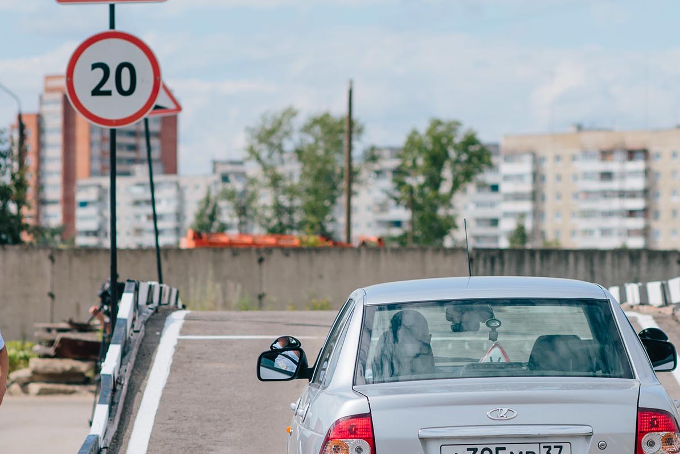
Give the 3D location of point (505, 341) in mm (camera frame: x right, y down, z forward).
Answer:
(783, 540, 6337)

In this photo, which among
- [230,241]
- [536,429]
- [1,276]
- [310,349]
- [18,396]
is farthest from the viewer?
[230,241]

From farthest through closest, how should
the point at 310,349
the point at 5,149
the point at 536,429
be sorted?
1. the point at 5,149
2. the point at 310,349
3. the point at 536,429

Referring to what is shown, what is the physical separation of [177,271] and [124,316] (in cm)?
2014

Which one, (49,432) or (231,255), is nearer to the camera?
(49,432)

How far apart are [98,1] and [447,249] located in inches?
897

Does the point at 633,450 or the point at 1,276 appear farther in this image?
the point at 1,276

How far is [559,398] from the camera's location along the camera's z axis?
18.5ft

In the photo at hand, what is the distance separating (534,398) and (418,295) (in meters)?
0.99

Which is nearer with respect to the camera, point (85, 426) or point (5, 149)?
point (85, 426)

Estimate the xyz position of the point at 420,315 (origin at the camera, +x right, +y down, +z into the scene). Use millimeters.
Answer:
(373, 410, 6245)

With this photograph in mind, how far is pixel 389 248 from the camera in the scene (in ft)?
107

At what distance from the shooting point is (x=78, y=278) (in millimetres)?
30375

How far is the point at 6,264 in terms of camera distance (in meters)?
30.1

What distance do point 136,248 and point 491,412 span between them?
26.2m

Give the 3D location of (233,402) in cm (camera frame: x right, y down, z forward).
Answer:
(-91, 150, 1147)

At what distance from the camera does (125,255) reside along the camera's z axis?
102 ft

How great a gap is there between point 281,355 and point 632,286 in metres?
9.32

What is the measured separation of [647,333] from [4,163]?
30.7 metres

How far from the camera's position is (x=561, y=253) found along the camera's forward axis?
33.9 m

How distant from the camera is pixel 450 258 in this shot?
32.5 metres

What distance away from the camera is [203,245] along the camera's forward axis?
125ft

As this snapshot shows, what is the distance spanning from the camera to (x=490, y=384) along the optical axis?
576 centimetres
